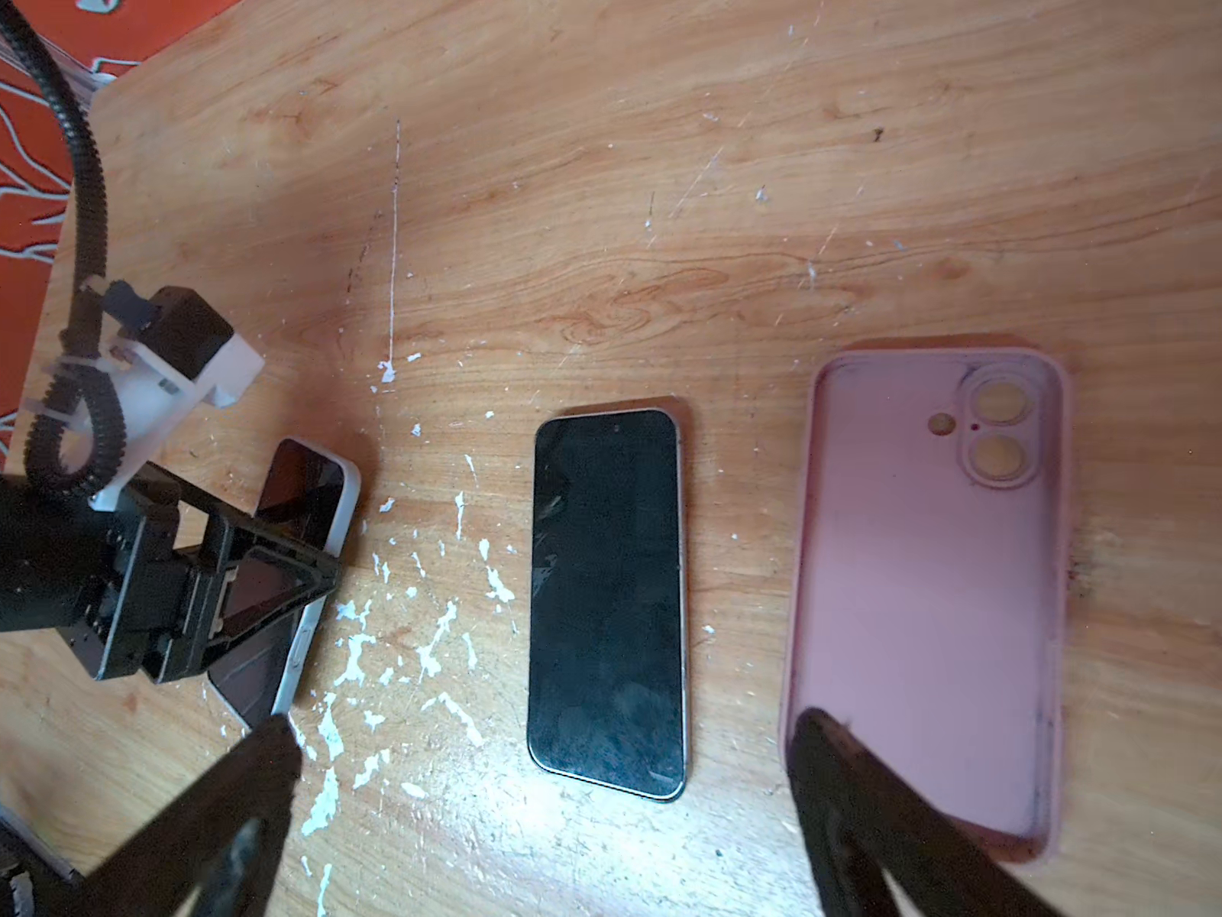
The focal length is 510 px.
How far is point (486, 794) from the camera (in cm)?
24.1
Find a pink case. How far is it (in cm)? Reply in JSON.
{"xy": [932, 552], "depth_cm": 17.7}
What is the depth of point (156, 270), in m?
0.482
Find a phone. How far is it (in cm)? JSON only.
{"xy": [606, 660], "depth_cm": 21.8}
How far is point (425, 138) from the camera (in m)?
0.339
